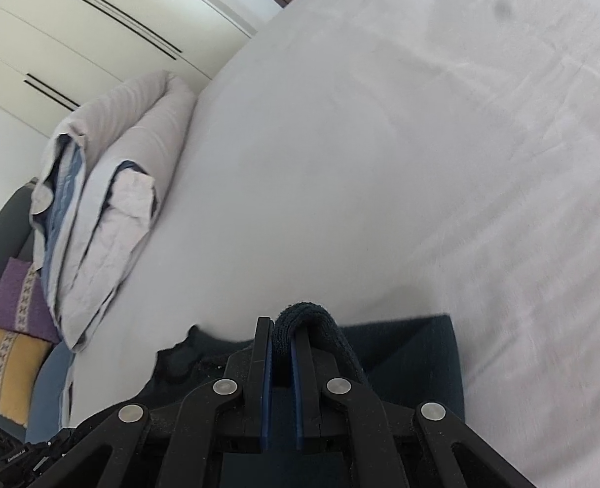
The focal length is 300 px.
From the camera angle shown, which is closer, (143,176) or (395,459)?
(395,459)

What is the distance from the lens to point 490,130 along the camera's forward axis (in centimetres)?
16.2

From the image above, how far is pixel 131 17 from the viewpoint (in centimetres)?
129.9

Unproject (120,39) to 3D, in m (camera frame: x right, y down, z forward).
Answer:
(-1.114, -1.311, 1.372)

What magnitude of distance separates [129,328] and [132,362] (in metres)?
0.08

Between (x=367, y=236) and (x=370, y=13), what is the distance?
374 millimetres

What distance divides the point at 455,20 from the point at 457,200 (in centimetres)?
21.9

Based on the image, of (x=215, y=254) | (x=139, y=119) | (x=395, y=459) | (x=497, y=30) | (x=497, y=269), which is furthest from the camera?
(x=139, y=119)

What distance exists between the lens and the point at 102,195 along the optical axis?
0.50m

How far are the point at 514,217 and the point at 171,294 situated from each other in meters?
0.38

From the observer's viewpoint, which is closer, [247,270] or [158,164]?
[247,270]

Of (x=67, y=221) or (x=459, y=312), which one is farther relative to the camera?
(x=67, y=221)

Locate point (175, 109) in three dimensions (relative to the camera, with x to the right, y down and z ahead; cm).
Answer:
(-36.7, -40.3, 80.3)

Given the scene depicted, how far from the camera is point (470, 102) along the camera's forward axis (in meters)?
0.18

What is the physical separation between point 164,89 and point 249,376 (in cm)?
118.3

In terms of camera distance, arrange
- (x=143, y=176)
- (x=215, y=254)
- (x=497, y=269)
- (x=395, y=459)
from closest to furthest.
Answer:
(x=395, y=459) → (x=497, y=269) → (x=215, y=254) → (x=143, y=176)

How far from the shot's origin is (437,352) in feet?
0.41

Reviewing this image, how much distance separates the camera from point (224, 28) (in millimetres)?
1541

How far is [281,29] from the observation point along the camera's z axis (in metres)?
0.66

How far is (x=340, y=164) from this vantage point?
25.4 cm

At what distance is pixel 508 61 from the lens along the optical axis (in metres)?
0.16

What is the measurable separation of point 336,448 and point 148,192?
1.735ft

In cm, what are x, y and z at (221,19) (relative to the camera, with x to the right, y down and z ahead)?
(-46.6, -139.8, 148.3)
